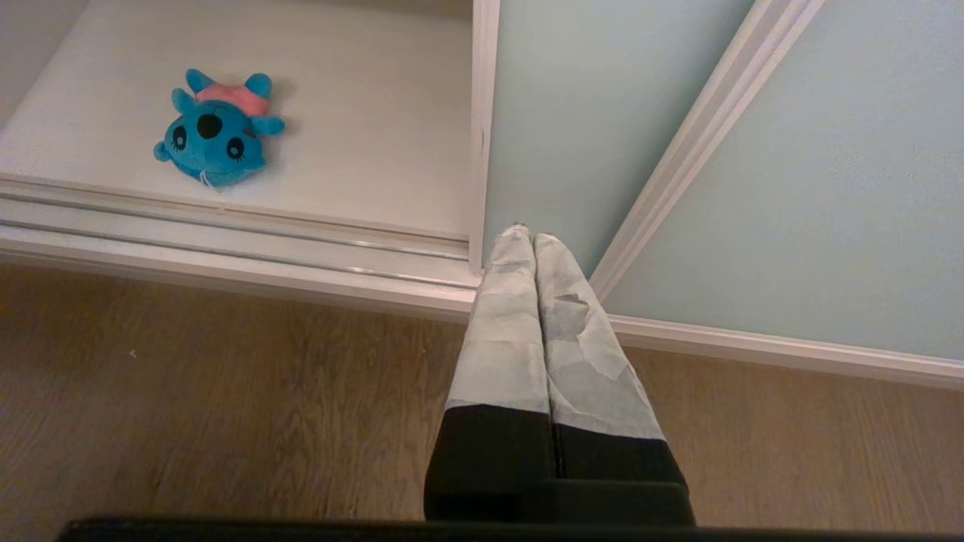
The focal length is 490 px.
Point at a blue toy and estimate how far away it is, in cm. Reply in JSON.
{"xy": [212, 147], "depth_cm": 62.6}
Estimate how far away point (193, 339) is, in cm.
67.5
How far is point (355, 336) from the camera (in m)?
0.689
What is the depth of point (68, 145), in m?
0.700
